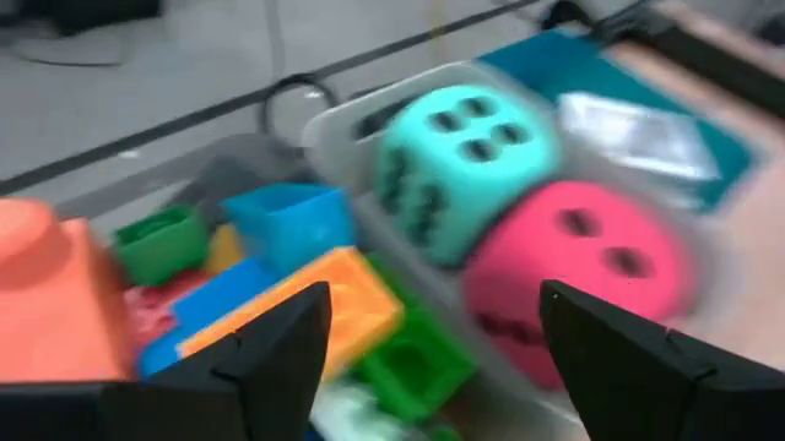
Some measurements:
Prompt: Give the depth of the green brick @ column 162, row 246 relative to the camera.
Response: Roughly 16.4 centimetres.

Prompt: Is the width of the cyan die @ column 470, row 142 above 8 centimetres? True or false?
Response: True.

Prompt: How far from the cyan die @ column 470, row 142 is the red die @ column 579, row 237?
Response: Roughly 7.2 centimetres.

